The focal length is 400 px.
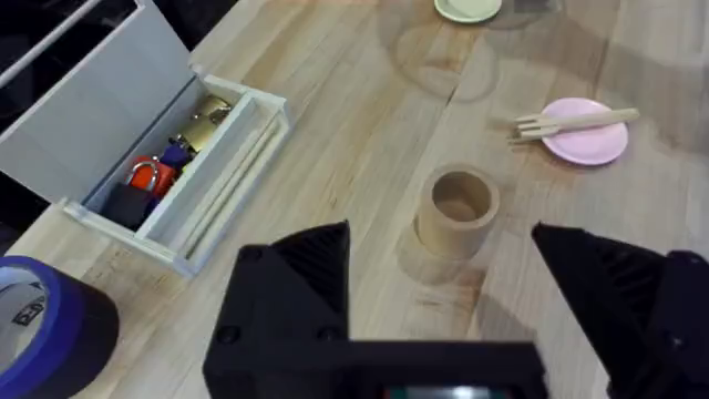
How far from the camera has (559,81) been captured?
42.6 cm

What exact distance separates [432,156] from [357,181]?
0.078 metres

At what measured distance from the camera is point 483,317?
31.5cm

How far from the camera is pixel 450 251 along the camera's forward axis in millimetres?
328

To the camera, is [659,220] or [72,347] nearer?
[72,347]

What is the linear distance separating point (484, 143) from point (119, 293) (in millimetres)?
361

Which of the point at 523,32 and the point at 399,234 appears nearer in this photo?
the point at 399,234

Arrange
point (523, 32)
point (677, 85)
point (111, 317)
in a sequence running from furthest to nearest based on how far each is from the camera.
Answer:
point (523, 32), point (677, 85), point (111, 317)

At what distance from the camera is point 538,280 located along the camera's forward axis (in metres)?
0.326

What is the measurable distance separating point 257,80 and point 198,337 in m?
0.286

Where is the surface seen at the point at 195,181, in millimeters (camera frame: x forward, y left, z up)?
(360, 139, 20)

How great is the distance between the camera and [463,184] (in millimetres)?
328

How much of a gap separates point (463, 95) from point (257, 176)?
0.230m

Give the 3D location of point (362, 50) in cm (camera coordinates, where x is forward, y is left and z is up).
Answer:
(47.4, -1.3, 18.0)

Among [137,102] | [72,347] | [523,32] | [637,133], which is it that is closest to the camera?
[72,347]

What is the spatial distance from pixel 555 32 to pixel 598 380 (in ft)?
1.217

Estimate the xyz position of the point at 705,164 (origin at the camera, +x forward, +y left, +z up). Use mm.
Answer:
(365, -321, 35)

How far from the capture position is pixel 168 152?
0.390 m

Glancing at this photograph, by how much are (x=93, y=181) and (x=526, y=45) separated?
46.2 centimetres

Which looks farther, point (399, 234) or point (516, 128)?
point (516, 128)

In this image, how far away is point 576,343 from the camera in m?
0.301

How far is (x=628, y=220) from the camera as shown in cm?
34.5

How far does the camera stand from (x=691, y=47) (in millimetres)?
436
